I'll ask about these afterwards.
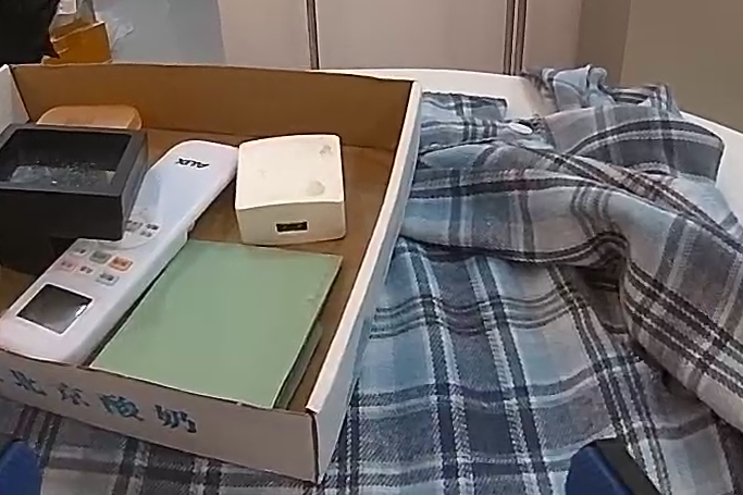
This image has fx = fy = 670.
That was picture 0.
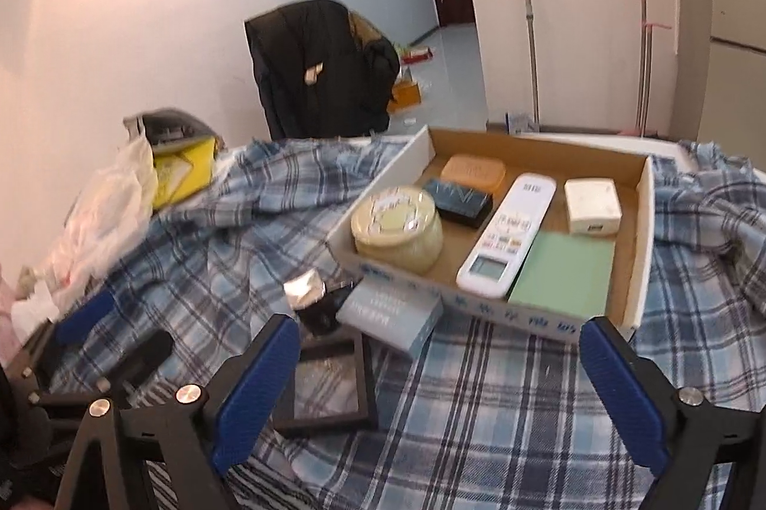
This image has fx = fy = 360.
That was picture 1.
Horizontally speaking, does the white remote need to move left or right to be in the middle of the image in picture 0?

Right.

